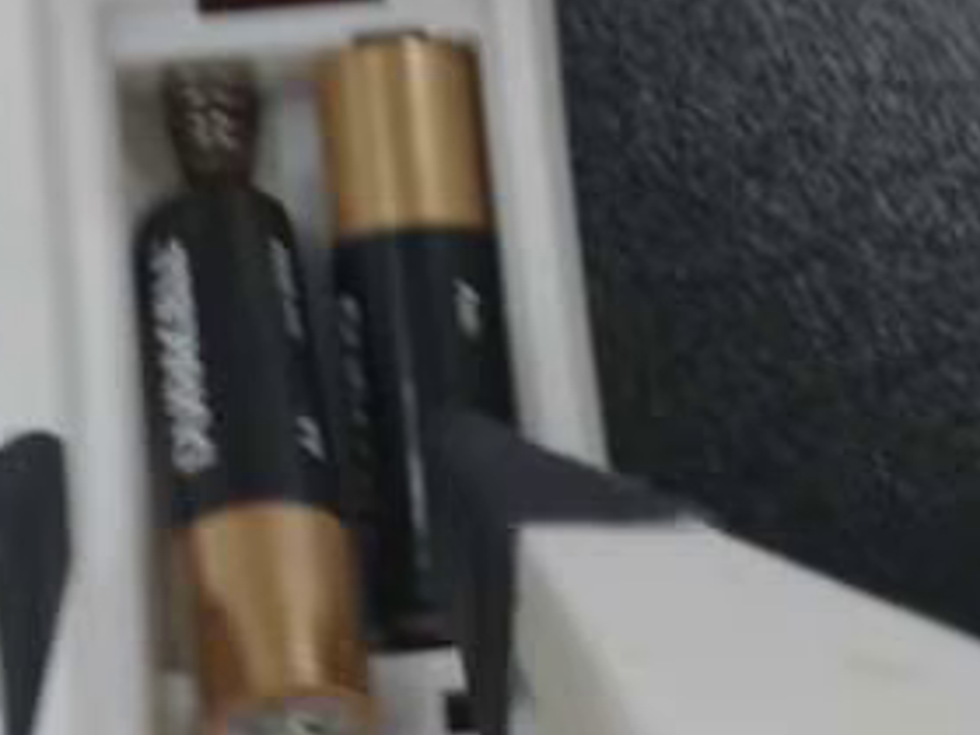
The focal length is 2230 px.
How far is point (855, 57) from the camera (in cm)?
20.6
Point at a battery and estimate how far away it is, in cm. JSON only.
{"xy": [404, 96], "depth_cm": 18.1}
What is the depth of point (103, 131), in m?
0.18
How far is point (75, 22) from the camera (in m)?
0.18
